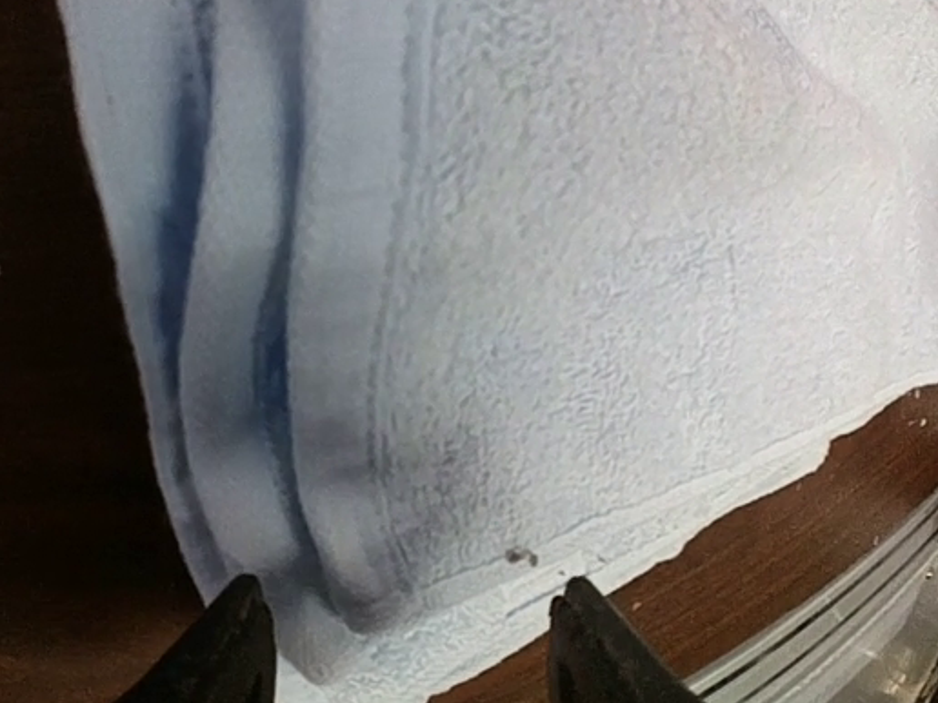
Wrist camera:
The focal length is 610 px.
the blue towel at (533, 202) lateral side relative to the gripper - Right
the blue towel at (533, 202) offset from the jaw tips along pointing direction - 37 millimetres
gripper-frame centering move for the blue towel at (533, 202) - 21 millimetres to the right, 58 millimetres up
